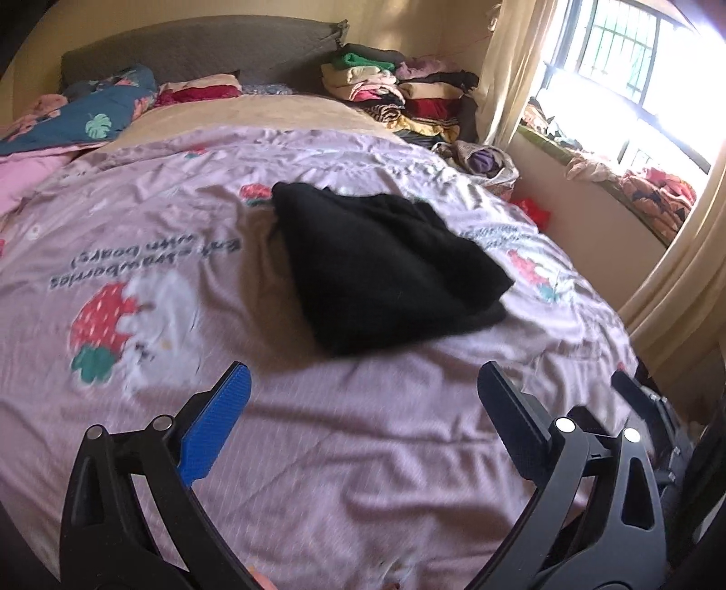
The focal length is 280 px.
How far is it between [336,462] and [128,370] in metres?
0.18

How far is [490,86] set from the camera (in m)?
1.36

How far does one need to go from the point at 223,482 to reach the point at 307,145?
65.1 cm

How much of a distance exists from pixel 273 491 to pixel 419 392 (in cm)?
13.3

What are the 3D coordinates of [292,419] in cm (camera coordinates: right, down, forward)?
(-4.7, 8.8, 17.1)

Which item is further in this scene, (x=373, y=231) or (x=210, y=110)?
(x=210, y=110)

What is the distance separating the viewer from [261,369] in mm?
196

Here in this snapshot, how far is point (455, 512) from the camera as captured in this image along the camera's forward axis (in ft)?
0.46

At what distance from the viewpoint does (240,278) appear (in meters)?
0.26

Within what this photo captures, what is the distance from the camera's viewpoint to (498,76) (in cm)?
125.0

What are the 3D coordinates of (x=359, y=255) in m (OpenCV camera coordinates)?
(-0.003, -0.028, 0.232)

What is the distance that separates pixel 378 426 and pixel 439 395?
2.35 inches

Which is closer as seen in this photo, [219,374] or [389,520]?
[389,520]

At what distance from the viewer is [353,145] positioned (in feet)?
2.11

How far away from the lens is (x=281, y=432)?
163 millimetres

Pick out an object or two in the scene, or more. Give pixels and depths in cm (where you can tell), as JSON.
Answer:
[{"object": "grey headboard", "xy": [190, 49]}, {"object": "black garment", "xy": [386, 268], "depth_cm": 22.7}, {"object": "pink strawberry-print bedspread", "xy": [181, 218], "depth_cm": 30.3}, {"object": "blue leaf-print blanket", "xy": [91, 118]}]

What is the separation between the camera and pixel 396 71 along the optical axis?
1.35m

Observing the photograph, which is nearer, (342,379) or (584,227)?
(342,379)
